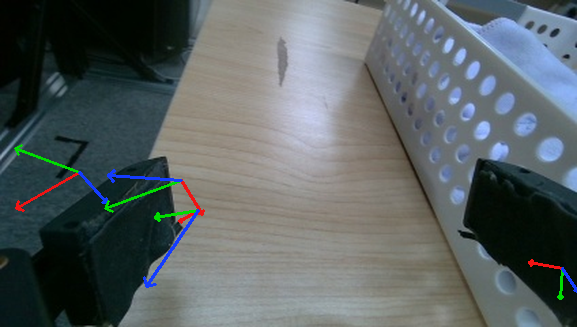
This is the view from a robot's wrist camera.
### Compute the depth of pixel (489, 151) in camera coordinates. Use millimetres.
Roughly 132 millimetres.

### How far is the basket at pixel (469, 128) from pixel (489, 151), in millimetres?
Around 17 millimetres.

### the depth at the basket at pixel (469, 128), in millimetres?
Roughly 144 millimetres from the viewpoint.

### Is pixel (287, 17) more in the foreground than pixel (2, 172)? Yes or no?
yes

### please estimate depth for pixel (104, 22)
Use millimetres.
Close to 1128 millimetres.

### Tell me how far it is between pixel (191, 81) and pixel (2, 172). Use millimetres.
It's about 922 millimetres.

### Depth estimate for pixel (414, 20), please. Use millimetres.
203 millimetres, roughly.

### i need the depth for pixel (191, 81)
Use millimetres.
I'd estimate 200 millimetres.

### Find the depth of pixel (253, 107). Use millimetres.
Looks like 198 millimetres.

